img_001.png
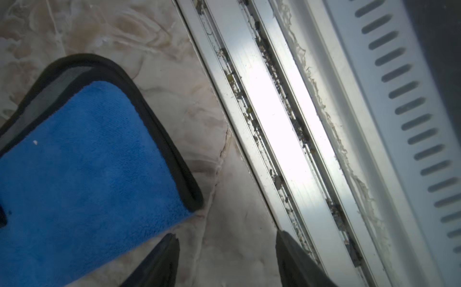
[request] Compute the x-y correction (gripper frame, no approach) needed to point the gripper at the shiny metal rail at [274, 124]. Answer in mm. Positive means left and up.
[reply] -36, 47
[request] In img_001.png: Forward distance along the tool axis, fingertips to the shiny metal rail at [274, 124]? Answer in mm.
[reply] 57
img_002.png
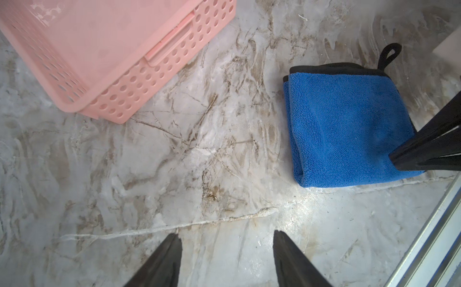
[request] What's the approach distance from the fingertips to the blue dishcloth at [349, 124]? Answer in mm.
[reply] 148
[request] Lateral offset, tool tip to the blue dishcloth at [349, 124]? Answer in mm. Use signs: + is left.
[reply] -166
